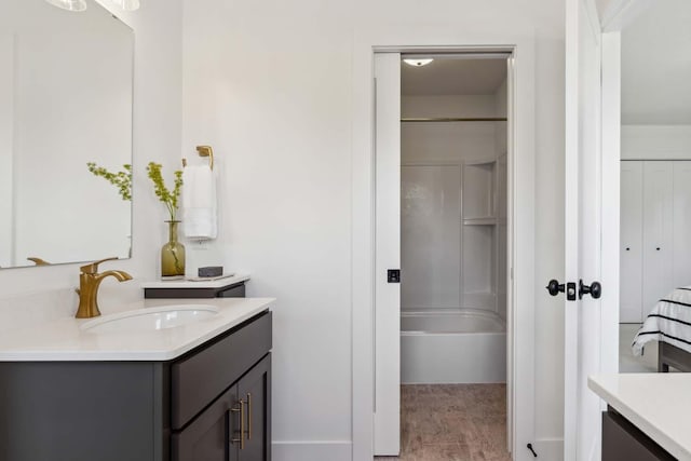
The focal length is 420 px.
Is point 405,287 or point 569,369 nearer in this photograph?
point 569,369

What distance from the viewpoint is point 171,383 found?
0.98 m

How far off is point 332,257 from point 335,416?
827 mm

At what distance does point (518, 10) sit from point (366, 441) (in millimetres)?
2337

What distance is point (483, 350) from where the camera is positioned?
3.26m

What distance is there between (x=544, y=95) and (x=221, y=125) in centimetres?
168

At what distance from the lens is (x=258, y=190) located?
221 centimetres

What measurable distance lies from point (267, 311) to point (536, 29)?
192 cm

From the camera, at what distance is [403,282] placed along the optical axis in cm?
429

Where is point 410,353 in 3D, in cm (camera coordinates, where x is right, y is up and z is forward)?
(51, -96, 327)

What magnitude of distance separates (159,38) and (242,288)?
1.28m

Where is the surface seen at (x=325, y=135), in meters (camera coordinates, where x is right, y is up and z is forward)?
(-0.10, 0.50, 2.20)

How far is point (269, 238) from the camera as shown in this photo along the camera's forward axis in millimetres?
2205

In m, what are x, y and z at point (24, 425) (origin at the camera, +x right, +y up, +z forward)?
(-0.73, -0.44, 0.96)

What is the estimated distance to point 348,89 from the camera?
2.20 m

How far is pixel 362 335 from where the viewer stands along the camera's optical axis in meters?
2.17

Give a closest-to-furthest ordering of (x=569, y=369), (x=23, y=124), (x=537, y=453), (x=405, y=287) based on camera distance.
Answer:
(x=23, y=124), (x=569, y=369), (x=537, y=453), (x=405, y=287)

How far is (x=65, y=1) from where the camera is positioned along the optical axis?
1.42 m

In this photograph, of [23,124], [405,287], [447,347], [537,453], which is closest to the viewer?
[23,124]

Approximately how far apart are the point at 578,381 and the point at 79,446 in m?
1.66

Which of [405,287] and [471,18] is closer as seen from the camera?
[471,18]

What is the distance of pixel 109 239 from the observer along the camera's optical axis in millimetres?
1648
